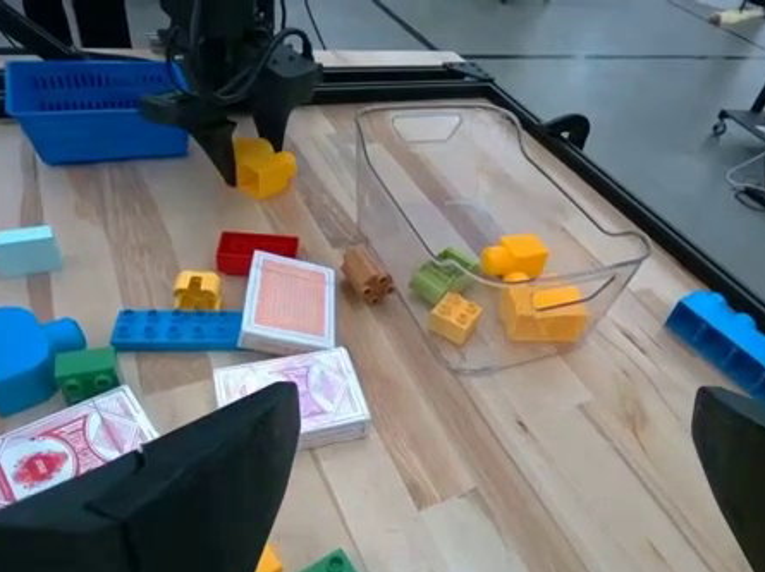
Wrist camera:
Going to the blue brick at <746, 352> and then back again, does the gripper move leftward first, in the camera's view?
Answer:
No.
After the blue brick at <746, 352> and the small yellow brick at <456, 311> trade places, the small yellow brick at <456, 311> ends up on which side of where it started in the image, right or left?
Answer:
Right.
